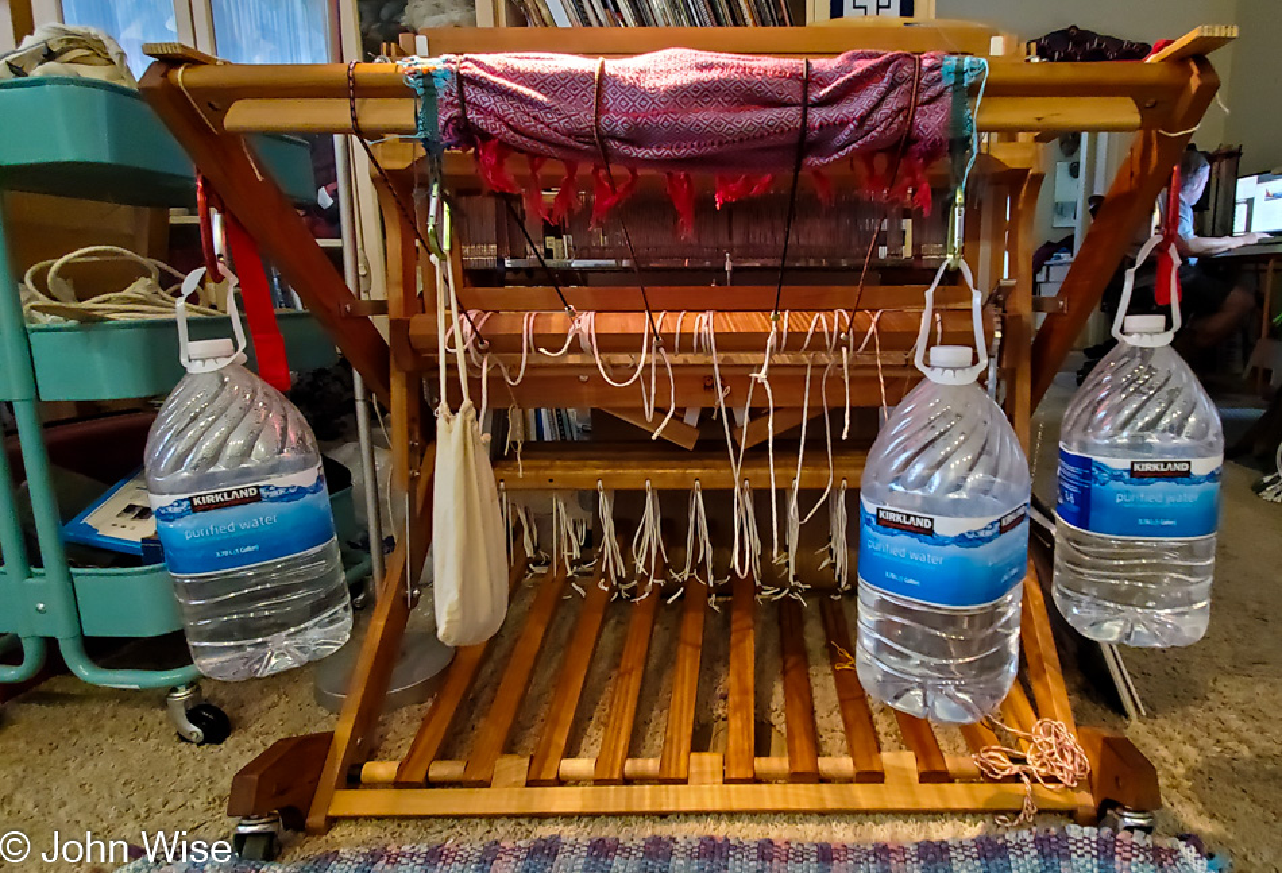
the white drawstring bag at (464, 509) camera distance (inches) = 27.7
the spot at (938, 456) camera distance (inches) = 29.1
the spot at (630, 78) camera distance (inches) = 23.8
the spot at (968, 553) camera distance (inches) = 24.5
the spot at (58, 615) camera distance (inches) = 37.1
